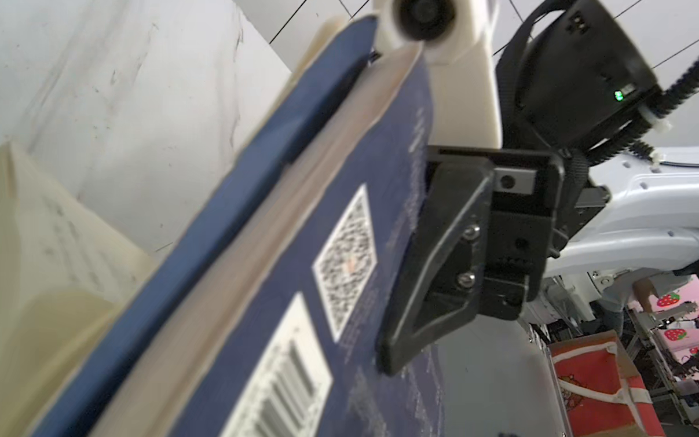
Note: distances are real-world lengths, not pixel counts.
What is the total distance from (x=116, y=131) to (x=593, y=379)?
928 millimetres

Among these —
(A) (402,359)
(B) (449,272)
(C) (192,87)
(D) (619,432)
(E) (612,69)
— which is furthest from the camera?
(D) (619,432)

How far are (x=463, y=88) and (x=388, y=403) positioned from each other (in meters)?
0.110

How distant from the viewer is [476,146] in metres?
0.178

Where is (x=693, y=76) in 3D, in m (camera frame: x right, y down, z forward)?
(0.153, -0.060, 0.191)

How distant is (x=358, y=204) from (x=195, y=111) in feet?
1.013

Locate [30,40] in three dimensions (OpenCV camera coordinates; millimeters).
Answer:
(-215, -112, 248)

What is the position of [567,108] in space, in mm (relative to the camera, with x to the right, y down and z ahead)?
(110, -52, 212)

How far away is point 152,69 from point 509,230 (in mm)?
310

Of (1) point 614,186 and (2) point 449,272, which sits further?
(1) point 614,186

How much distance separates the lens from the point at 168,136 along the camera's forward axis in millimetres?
308

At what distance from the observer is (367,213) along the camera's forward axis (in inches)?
3.67

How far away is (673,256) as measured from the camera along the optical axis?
0.386 metres

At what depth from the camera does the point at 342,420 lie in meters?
0.086

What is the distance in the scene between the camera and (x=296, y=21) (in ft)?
1.888

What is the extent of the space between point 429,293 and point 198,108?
282 mm

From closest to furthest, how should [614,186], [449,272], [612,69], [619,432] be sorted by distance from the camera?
[449,272]
[612,69]
[614,186]
[619,432]

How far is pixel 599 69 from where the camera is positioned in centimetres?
20.2

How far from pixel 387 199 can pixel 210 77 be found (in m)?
0.346

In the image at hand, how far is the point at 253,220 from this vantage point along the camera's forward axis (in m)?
0.069

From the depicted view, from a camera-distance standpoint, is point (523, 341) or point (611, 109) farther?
point (523, 341)

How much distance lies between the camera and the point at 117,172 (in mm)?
255

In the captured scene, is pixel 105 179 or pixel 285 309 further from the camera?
pixel 105 179
